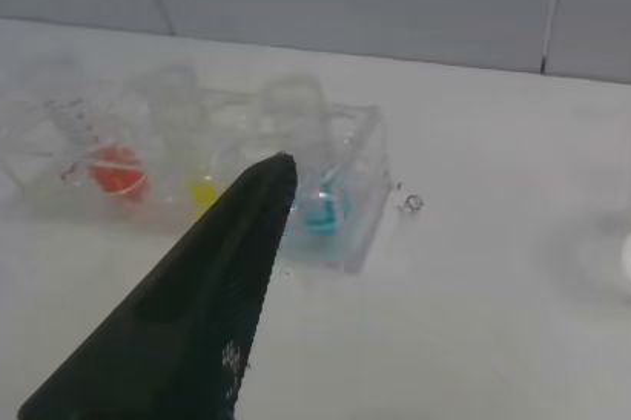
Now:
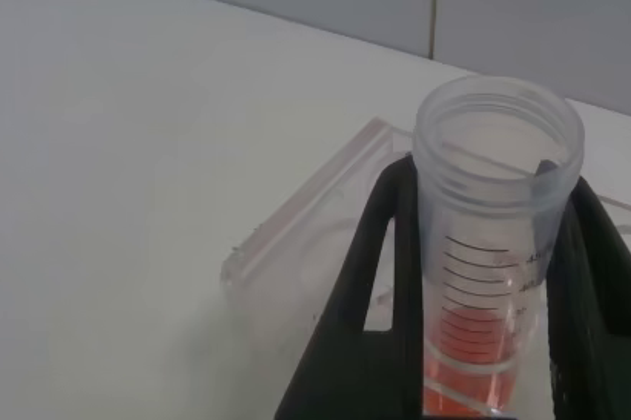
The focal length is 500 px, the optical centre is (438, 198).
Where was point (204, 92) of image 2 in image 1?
[6, 85]
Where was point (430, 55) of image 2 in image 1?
[171, 34]
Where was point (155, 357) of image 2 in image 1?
out of view
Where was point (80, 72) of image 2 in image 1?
out of view
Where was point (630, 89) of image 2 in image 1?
[289, 33]
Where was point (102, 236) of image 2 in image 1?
out of view
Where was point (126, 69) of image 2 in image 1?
out of view
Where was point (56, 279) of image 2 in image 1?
out of view
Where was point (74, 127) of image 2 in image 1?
out of view
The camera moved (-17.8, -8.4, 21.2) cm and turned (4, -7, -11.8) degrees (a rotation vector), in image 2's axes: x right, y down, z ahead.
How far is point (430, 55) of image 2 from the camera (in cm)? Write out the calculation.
Same point in image 1: (171, 34)
Lens distortion: small
Corrected for the turn = (171, 34) rotated by (-4, 7, 11.8) degrees = (282, 38)
Disparity in x = 282 − 430 = -148 px
Pixels from centre = 282 − 438 = -156 px
Depth = (focal length × move right − pixels from centre × move ahead) ÷ disparity = (500 × (-17.8) − (-156) × 21.2) ÷ (-148) = (-8900 − (-3307.2)) ÷ (-148) = -5592.8 ÷ (-148) = 37.8 cm
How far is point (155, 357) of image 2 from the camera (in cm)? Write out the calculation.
Same point in image 1: out of view, so can't triangulate
Depth by eye ≈ 18.3 cm
